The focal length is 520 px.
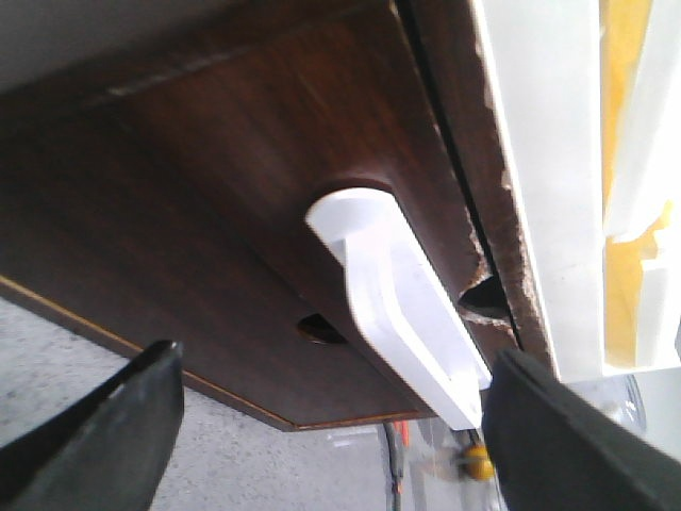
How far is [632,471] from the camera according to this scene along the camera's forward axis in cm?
7.1

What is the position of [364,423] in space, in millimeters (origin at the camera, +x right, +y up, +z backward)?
(18, -143, -399)

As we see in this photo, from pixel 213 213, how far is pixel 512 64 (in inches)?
4.06

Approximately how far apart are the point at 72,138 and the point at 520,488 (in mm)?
141

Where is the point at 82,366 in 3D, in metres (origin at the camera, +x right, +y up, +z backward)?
(-0.126, -0.064, -0.257)

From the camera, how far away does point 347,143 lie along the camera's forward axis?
0.492ft

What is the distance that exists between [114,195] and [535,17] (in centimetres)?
13.2

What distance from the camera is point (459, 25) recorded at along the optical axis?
122 millimetres

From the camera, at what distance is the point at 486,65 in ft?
0.438

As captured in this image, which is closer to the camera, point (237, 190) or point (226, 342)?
point (237, 190)

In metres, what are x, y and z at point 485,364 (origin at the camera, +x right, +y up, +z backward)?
(0.081, -0.073, -0.295)

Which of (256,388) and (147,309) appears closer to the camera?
(147,309)

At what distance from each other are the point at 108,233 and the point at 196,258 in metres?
0.032

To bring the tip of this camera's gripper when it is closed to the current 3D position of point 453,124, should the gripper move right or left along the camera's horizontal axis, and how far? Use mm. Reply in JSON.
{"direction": "right", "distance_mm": 31}

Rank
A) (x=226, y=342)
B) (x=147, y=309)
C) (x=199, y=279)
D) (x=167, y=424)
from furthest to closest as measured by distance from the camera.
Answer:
(x=226, y=342)
(x=147, y=309)
(x=199, y=279)
(x=167, y=424)

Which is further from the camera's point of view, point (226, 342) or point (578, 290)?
point (226, 342)

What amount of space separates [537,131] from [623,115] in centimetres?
2.5

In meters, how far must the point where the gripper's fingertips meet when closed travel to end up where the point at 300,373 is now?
0.204

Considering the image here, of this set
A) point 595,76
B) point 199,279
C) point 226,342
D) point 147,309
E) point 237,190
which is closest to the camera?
point 595,76

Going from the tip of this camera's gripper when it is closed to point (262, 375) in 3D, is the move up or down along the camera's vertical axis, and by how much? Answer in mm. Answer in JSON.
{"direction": "down", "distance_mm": 51}

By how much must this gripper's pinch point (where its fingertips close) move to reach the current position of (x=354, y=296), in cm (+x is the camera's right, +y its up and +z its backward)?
(0.5, 1.3, -5.6)

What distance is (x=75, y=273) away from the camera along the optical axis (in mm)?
209

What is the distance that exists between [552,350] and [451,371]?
0.208 feet

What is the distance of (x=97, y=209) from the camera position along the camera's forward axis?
6.90 inches

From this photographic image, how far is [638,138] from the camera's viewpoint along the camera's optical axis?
0.538ft

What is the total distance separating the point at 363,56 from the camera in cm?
12.7

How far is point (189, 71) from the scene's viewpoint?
0.427 feet
